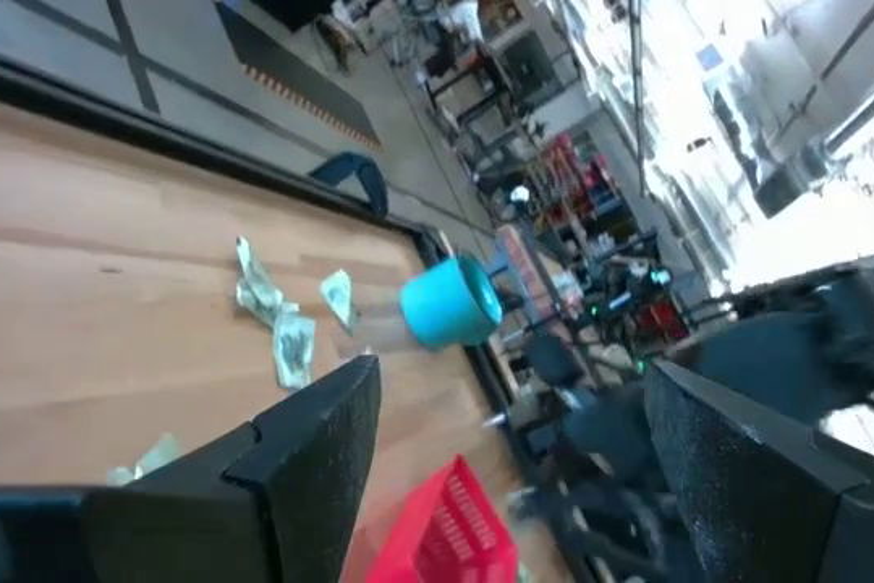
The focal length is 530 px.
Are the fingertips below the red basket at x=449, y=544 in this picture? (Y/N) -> N.
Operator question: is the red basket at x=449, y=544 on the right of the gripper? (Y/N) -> N
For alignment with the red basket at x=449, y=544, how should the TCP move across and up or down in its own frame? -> Shift 1 inch to the left and 12 inches down.
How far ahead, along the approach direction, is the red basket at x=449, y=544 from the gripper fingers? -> 10 inches from the fingertips.
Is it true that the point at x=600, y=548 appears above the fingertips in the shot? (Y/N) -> N.
